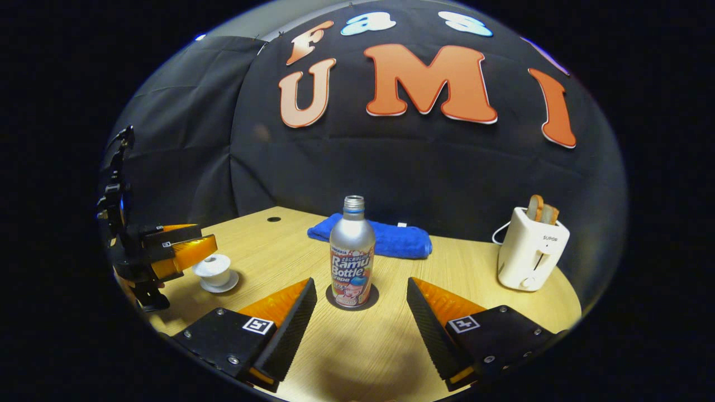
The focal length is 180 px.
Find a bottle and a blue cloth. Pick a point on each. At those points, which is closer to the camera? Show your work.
Bottle: pixel (351, 233), depth ~ 17.2 cm
Blue cloth: pixel (400, 242), depth ~ 36.8 cm
Comparison: 17.2 < 36.8
Answer: bottle
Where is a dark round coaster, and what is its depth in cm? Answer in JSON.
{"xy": [371, 302], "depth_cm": 22.0}
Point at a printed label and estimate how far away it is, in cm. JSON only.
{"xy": [351, 261], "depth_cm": 17.6}
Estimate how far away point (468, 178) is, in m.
0.341
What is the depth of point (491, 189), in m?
0.318
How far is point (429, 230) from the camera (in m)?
0.442
